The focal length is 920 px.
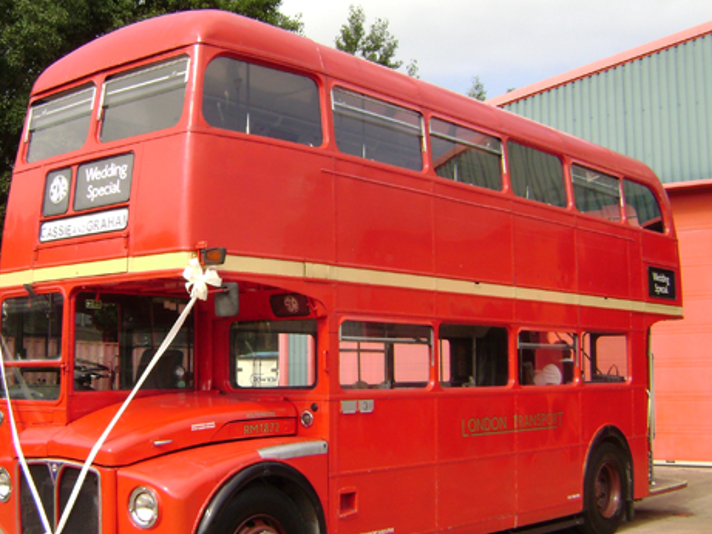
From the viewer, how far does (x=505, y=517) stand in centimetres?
890

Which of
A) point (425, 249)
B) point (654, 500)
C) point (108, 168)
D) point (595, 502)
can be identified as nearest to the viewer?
point (108, 168)

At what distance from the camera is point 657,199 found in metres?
12.3

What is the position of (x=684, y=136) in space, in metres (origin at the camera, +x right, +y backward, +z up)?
(6.08, -17.53, 2.41)

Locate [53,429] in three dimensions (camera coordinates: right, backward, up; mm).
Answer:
(-2234, -6653, -1201)

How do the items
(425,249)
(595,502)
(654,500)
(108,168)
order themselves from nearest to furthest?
(108,168), (425,249), (595,502), (654,500)

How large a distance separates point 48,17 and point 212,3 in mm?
4944

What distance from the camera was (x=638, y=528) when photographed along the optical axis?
10920 mm

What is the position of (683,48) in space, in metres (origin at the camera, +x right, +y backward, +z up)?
(6.06, -17.63, 4.04)

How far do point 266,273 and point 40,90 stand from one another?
2826mm

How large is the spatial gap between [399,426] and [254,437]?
1.50 meters

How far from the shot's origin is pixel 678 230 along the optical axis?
17.5m

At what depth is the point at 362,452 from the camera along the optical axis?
731 centimetres

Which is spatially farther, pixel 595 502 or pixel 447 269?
pixel 595 502

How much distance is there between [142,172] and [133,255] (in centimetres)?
61

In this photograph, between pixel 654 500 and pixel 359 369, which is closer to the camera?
pixel 359 369

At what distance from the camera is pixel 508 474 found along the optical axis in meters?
9.00

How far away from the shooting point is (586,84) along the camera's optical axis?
62.1 ft

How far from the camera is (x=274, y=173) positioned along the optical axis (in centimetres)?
683

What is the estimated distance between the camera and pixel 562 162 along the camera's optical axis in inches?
413

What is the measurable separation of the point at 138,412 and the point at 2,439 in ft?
4.09

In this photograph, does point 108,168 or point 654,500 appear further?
point 654,500

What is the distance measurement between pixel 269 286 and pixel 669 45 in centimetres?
1327
